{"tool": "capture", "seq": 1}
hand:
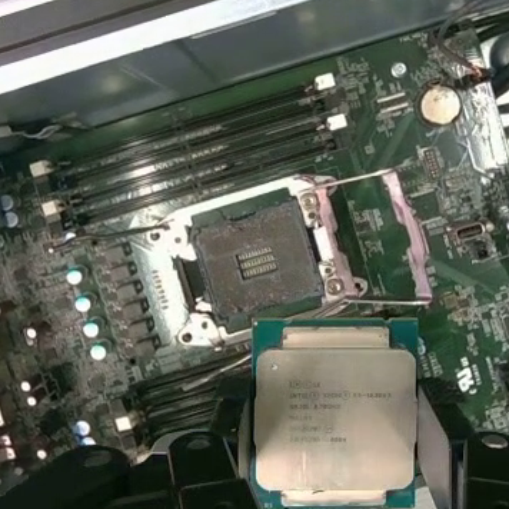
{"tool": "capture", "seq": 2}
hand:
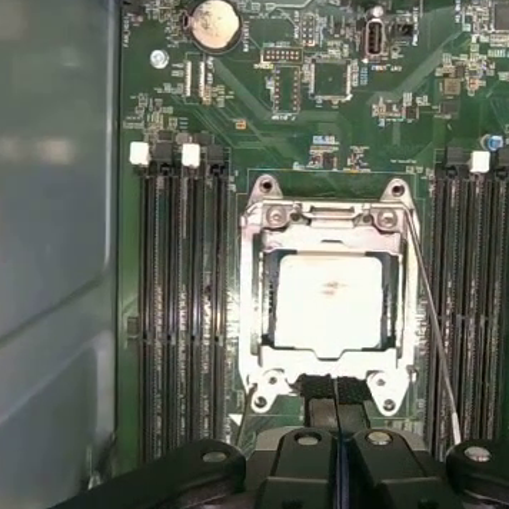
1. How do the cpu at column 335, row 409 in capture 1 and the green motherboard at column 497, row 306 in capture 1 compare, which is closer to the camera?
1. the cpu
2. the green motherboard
1. the cpu
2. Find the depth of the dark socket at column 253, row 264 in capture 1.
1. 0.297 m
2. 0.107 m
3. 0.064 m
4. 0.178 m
1. 0.297 m
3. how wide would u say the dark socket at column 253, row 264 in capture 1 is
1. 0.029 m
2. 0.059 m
2. 0.059 m
